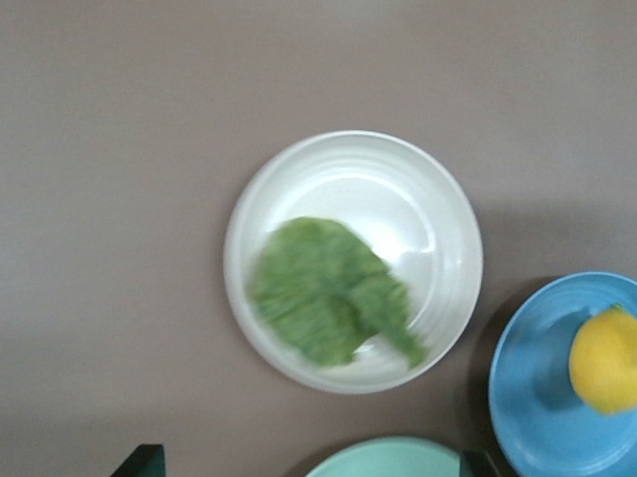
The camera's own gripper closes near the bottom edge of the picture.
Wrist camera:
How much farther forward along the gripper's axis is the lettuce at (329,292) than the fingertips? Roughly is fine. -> 23 centimetres
